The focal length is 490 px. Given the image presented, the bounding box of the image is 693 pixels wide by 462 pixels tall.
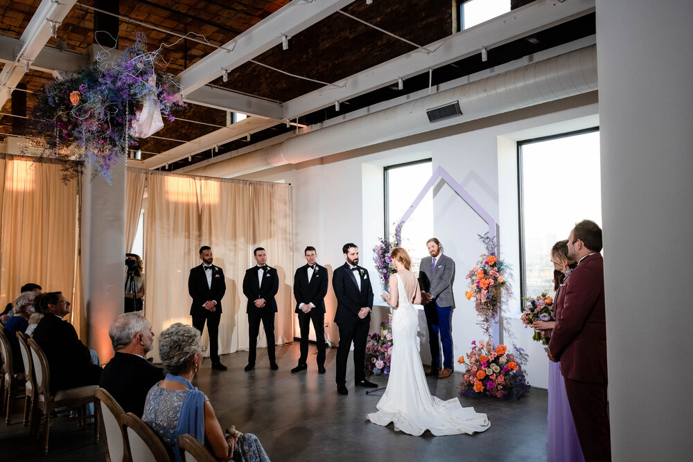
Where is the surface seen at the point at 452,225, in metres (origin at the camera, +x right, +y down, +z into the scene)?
(1.43, -0.08, 6.72)

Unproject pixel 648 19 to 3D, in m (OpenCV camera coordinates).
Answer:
(0.92, -0.64, 1.50)

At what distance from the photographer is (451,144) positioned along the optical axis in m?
6.77

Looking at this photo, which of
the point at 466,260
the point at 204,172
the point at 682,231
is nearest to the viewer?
the point at 682,231

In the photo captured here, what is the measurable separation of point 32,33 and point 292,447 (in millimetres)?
4505

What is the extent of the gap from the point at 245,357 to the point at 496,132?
16.5 ft

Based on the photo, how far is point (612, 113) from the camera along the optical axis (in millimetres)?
1601

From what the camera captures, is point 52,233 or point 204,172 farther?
point 204,172

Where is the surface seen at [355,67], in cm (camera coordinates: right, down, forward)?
(12, -234, 708)

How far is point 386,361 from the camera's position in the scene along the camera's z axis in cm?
648

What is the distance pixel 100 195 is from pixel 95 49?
167 centimetres

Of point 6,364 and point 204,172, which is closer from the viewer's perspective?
point 6,364

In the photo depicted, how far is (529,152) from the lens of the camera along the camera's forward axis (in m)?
6.54

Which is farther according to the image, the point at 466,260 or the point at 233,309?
the point at 233,309

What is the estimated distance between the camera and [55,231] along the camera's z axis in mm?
6805

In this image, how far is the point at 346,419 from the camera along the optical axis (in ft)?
15.2

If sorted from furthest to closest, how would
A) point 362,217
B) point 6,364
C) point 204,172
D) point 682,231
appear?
point 204,172 → point 362,217 → point 6,364 → point 682,231

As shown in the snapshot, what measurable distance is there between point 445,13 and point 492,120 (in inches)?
56.2

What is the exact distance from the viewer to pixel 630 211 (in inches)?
60.5

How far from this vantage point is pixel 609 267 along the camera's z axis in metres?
1.64

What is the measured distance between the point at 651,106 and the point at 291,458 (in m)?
3.36

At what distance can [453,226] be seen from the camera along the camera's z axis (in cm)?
670

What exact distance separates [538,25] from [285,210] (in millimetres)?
5738
